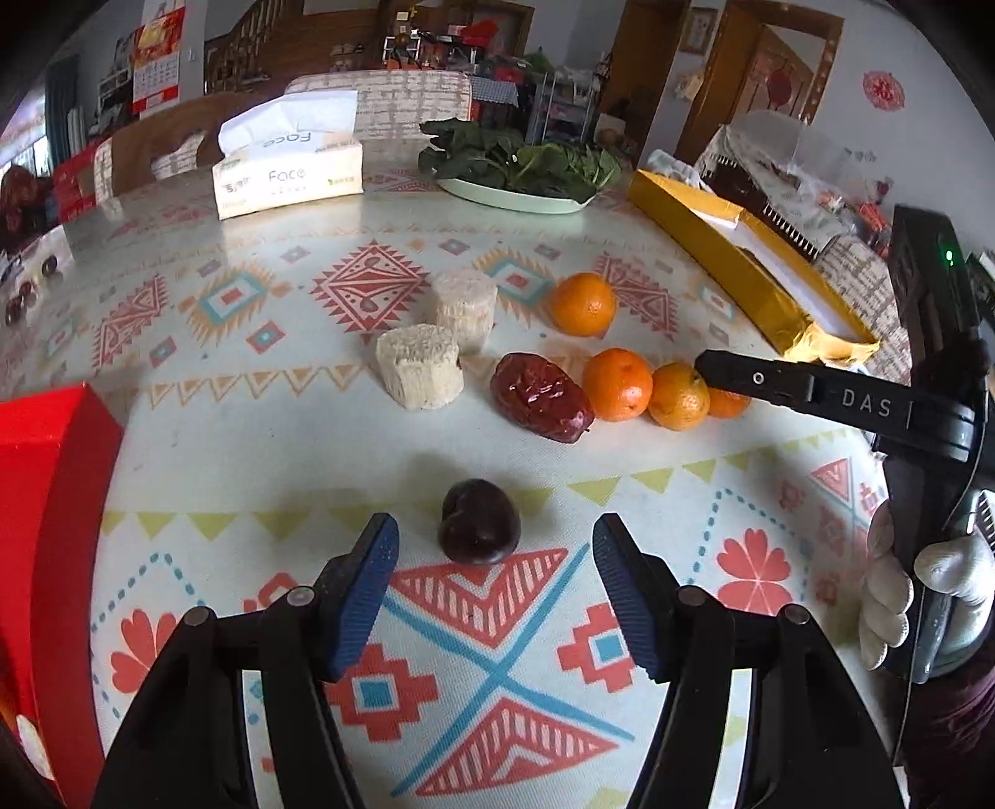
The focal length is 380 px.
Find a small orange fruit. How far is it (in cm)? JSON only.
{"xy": [616, 383], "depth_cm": 15.6}
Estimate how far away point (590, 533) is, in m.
0.139
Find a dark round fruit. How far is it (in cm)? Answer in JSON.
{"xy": [482, 526], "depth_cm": 11.1}
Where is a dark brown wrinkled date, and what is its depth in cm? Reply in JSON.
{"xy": [533, 391], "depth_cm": 14.8}
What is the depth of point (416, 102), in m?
0.592
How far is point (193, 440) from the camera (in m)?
0.129
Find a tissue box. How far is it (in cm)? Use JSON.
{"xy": [298, 167], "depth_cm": 24.3}
